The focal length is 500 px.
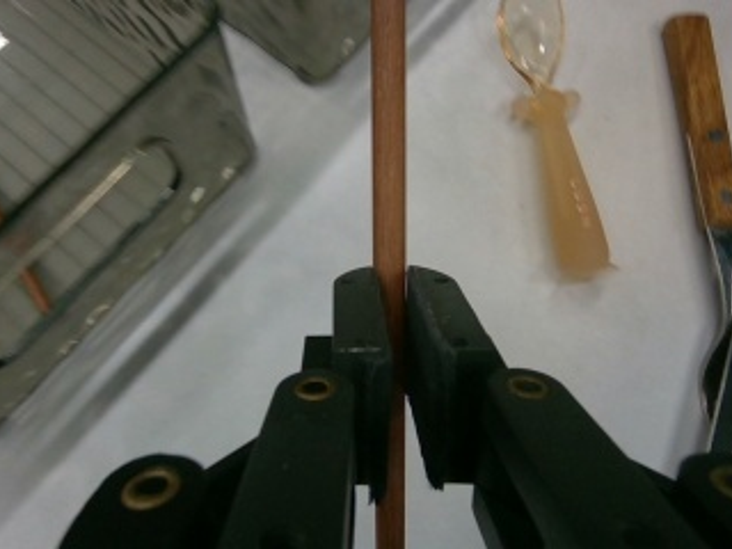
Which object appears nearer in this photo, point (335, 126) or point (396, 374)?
point (396, 374)

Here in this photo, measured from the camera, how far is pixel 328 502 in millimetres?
50

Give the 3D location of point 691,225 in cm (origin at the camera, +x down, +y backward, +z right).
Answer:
(-2.0, -20.2, 13.1)

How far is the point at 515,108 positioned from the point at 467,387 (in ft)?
0.543

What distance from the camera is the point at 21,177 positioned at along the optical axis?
19.2 centimetres

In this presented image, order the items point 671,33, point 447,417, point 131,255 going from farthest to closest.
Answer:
1. point 671,33
2. point 131,255
3. point 447,417

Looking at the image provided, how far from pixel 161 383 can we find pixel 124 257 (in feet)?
0.157

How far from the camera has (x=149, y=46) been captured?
0.195 m

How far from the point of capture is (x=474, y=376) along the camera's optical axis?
0.074 m

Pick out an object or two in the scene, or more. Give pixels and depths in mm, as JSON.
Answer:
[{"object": "stick", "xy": [390, 138], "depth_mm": 90}]

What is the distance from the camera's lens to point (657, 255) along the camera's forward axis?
199mm

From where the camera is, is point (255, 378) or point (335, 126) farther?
point (335, 126)

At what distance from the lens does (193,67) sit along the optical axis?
0.427 feet

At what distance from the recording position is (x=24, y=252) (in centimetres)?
12.2

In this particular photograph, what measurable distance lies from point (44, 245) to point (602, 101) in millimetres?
217

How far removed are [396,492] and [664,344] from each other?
0.479ft

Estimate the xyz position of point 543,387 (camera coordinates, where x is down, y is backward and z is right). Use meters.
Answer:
(0.016, -0.071, 0.025)

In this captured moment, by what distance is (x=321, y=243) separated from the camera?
7.64 inches
